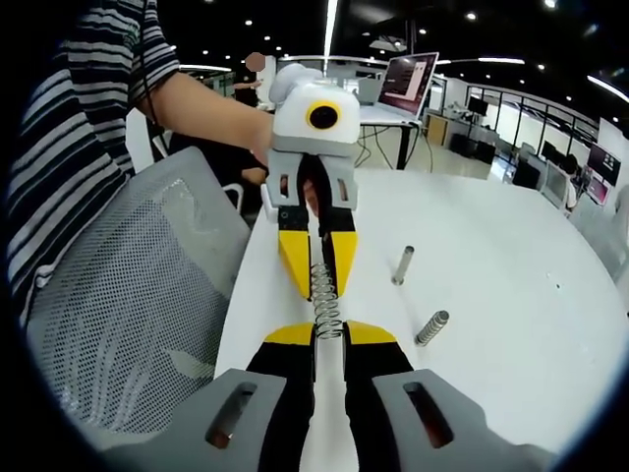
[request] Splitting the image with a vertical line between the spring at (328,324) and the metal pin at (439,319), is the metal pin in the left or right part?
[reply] right
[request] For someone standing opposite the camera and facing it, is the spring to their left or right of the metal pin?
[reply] right
